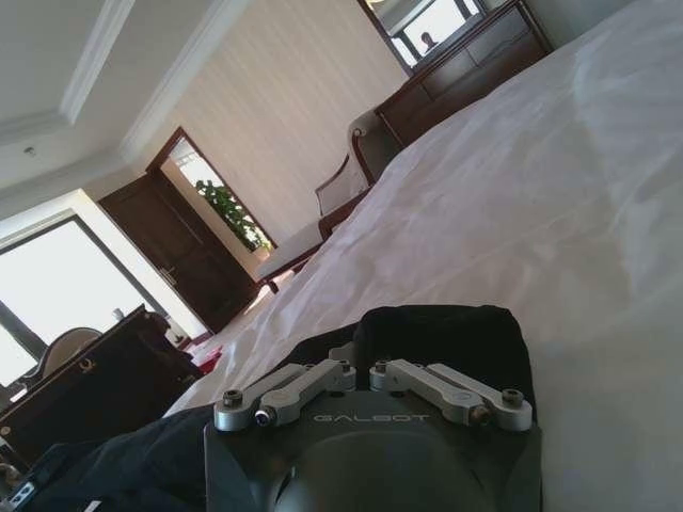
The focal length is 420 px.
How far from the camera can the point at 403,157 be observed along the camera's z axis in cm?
145.3

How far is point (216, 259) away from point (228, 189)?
1035 mm

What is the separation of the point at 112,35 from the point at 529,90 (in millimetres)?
3340

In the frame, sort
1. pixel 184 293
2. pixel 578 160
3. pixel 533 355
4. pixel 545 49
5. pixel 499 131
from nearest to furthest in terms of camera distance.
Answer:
pixel 533 355, pixel 578 160, pixel 499 131, pixel 545 49, pixel 184 293

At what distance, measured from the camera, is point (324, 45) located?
11.670 feet

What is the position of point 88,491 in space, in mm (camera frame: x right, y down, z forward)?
(-220, 206, 365)

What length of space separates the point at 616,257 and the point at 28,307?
546.5 centimetres

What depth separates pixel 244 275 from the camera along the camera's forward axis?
5574 millimetres

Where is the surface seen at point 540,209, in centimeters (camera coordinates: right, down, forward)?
(20.5, -4.9, 41.9)

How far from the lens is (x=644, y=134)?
0.396 meters

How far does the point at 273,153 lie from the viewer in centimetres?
432.3

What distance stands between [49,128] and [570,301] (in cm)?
450.8

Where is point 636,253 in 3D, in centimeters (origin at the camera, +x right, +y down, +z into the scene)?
(19.0, -0.3, 26.3)

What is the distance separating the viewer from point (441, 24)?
10.192 feet

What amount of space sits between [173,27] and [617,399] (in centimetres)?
426.0

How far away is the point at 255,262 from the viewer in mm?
5808

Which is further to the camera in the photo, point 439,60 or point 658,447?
point 439,60

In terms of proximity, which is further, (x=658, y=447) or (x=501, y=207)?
(x=501, y=207)

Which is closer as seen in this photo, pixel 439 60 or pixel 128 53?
pixel 439 60

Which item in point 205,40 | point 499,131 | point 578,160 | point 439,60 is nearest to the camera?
point 578,160

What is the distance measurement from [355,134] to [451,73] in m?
0.771

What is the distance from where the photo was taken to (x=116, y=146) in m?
5.033

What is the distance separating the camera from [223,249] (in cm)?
551.1
